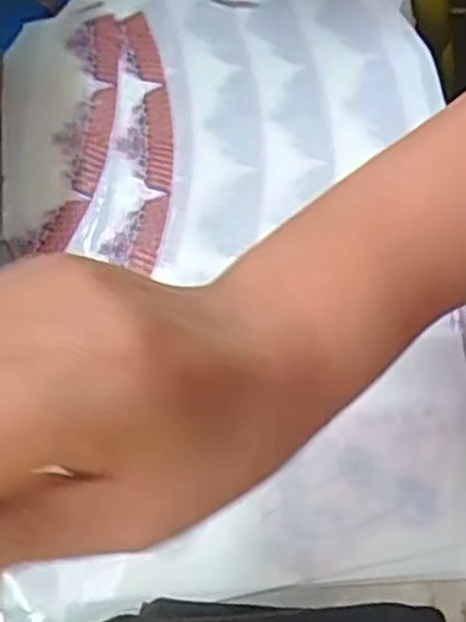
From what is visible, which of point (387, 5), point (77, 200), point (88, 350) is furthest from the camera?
point (387, 5)

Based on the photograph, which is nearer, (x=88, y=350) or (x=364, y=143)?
(x=88, y=350)

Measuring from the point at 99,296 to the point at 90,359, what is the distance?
0.02 meters

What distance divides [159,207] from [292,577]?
9.01 inches

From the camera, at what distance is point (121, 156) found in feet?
1.68

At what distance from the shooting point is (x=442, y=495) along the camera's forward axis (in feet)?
1.25

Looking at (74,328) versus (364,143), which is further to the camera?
(364,143)

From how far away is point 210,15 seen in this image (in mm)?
554

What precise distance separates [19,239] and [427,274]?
287mm

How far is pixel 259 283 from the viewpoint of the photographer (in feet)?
0.84

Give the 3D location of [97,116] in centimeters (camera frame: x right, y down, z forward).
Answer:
(-8.5, -12.3, 52.5)

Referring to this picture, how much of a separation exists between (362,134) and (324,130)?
24mm

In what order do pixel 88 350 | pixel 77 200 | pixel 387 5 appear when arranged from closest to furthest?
pixel 88 350
pixel 77 200
pixel 387 5

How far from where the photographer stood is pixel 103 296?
191mm

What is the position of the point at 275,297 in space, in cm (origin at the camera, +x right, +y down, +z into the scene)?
(1.3, -0.4, 25.0)

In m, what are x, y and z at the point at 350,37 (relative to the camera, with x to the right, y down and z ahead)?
(0.078, -0.182, 0.536)

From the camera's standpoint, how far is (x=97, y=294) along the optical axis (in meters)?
0.19

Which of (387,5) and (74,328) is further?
(387,5)

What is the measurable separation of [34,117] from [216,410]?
375 mm

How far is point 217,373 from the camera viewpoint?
203 mm

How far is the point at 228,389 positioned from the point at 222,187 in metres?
0.30

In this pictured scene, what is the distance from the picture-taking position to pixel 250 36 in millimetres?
547

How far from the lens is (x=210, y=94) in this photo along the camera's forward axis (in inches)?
20.91
